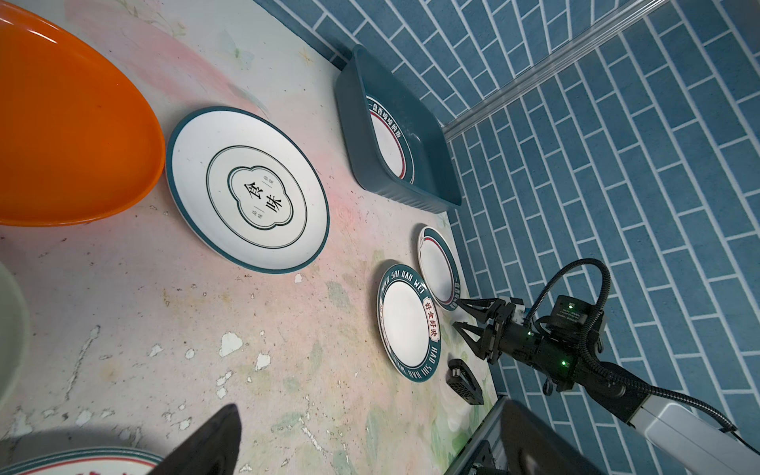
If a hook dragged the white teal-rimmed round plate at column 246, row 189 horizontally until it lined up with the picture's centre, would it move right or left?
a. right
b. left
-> a. right
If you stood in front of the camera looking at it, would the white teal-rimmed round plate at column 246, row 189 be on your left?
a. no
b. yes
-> a. no
